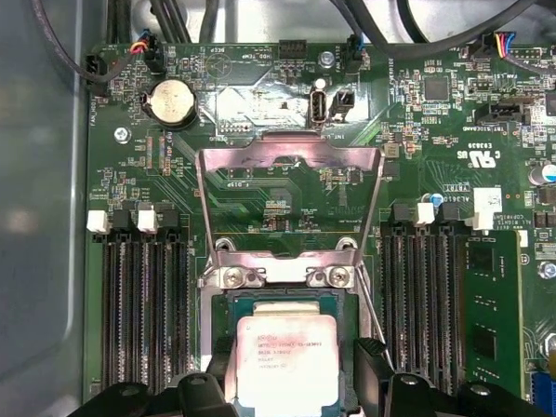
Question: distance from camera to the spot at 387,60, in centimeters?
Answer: 17.4 centimeters

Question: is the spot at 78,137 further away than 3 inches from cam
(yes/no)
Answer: yes

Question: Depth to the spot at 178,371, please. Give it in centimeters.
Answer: 16.1 centimeters

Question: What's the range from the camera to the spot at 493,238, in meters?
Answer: 0.145 meters

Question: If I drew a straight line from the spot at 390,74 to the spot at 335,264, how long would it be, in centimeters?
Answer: 9.3 centimeters

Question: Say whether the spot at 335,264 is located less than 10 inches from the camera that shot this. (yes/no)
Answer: yes

